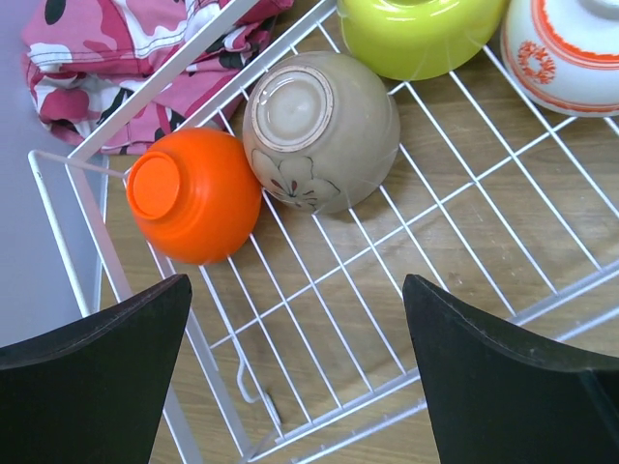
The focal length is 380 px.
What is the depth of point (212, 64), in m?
0.346
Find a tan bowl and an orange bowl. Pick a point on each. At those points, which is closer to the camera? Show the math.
Tan bowl: pixel (319, 130), depth: about 21.8 cm
Orange bowl: pixel (189, 198), depth: about 26.0 cm
Depths: 21.8 < 26.0
Closer: tan bowl
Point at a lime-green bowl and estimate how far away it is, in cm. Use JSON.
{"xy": [421, 34], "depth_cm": 22.3}
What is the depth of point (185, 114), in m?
0.333
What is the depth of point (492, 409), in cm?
7.7
